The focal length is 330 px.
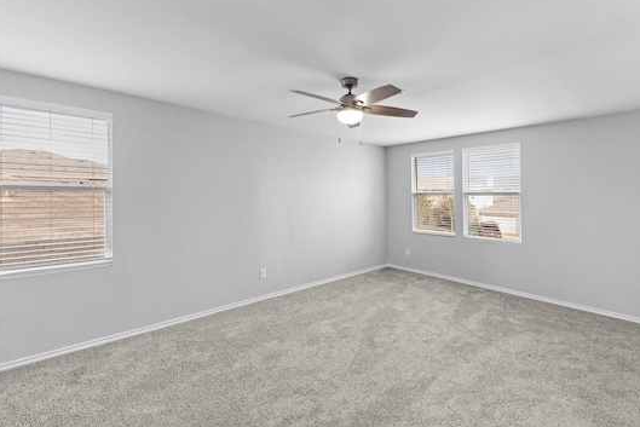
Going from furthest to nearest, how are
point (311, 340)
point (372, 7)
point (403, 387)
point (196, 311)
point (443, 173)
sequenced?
1. point (443, 173)
2. point (196, 311)
3. point (311, 340)
4. point (403, 387)
5. point (372, 7)

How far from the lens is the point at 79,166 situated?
3105 mm

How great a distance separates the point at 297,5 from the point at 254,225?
3.01 meters

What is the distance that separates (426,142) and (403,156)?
527 millimetres

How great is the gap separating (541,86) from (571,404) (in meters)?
2.59

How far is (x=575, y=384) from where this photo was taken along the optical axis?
7.82 ft

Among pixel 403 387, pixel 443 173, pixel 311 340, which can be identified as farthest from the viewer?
pixel 443 173

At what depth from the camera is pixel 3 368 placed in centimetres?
268

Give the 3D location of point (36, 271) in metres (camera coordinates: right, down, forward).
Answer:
(-2.44, 0.51, 2.86)

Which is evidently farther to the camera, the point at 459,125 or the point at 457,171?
the point at 457,171

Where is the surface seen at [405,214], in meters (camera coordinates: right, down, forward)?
(1.61, 0.03, 6.09)

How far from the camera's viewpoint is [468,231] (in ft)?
17.1

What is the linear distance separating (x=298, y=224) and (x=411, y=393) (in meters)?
3.01

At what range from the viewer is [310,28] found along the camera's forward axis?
79.8 inches

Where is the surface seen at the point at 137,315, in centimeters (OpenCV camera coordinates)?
(-189, 106, 341)

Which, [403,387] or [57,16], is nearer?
[57,16]

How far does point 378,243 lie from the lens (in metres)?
6.31

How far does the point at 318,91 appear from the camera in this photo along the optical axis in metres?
3.15

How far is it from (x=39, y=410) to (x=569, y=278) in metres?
5.46

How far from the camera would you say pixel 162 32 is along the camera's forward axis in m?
2.10

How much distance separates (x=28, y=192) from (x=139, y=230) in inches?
36.1

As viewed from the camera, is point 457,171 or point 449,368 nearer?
point 449,368

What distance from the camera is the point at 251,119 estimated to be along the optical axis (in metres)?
4.30
